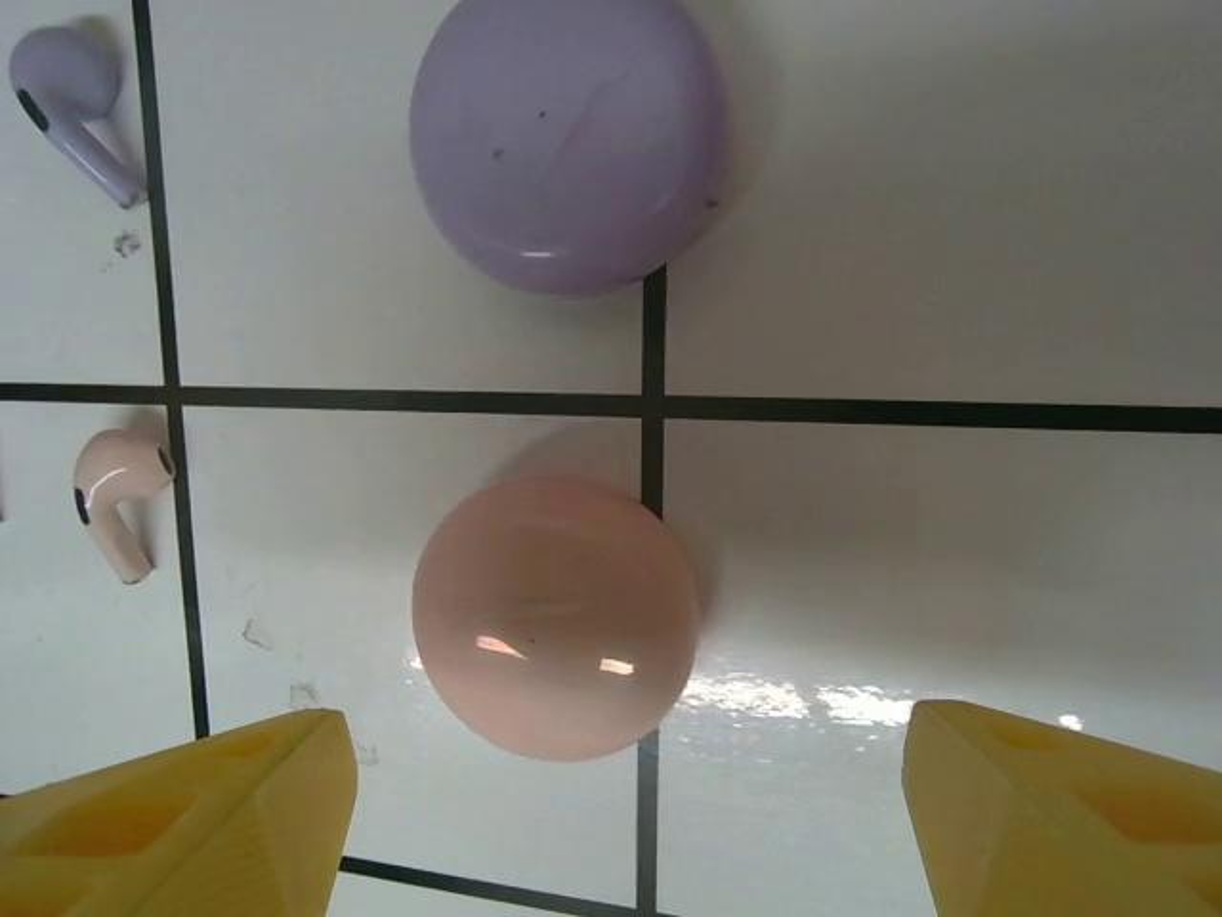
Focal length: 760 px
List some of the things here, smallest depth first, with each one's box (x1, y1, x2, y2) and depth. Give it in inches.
- pink round case: [412, 480, 701, 762]; 4.7 in
- purple wireless earbud: [10, 27, 147, 208]; 5.6 in
- pink wireless earbud: [74, 430, 174, 585]; 5.8 in

